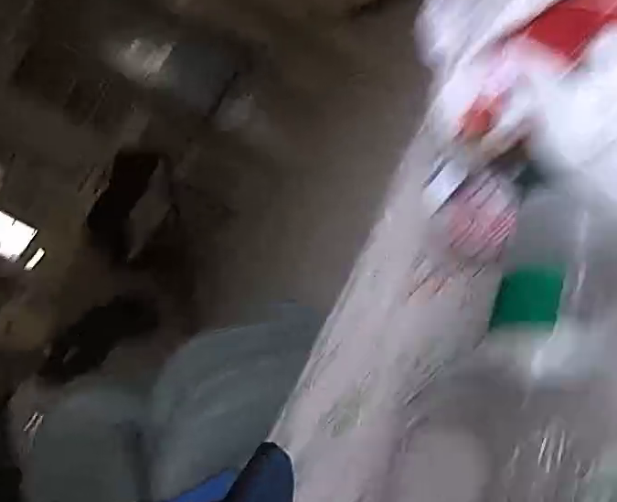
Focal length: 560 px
* **pixel (80, 260) depth from viewpoint:** 3.16 metres.
* **pixel (144, 202) distance to camera:** 2.72 metres.
* **pixel (143, 71) depth from viewpoint:** 4.07 metres.
* **pixel (250, 48) camera range:** 4.22 metres.
* **distant one of pixel (334, 257), pixel (91, 54):** Pixel (91, 54).
* **range pixel (143, 71) to pixel (250, 48):** 0.85 metres.
* **pixel (136, 187) distance from lens:** 2.75 metres.
* **range pixel (144, 202) to pixel (136, 187):** 0.10 metres.
